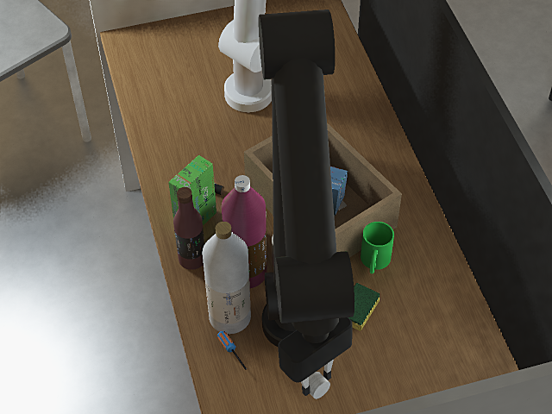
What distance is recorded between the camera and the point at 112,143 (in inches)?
133.40

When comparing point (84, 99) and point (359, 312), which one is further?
point (84, 99)

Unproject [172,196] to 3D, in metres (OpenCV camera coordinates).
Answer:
(-0.221, -0.023, 2.248)

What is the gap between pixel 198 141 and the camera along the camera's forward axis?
251.2 centimetres

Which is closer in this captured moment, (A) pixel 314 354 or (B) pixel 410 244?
(A) pixel 314 354

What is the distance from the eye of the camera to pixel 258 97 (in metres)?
2.55

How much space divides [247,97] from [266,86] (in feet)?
0.19

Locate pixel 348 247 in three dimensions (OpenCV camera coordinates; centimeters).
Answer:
(15.5, 8.8, 227.1)

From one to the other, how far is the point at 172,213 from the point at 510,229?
2.378 ft

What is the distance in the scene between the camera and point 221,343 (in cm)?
217.7

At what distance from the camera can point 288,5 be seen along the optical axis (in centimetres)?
280.2

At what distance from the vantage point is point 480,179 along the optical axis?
2.35 meters

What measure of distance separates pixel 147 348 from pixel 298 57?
157.9 cm

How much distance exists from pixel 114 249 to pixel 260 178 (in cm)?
93.8

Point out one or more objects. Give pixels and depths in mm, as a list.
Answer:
- sponge [363,305]: 2197 mm
- mug [377,246]: 2220 mm

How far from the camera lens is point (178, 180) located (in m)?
2.22

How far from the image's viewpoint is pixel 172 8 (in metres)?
2.75
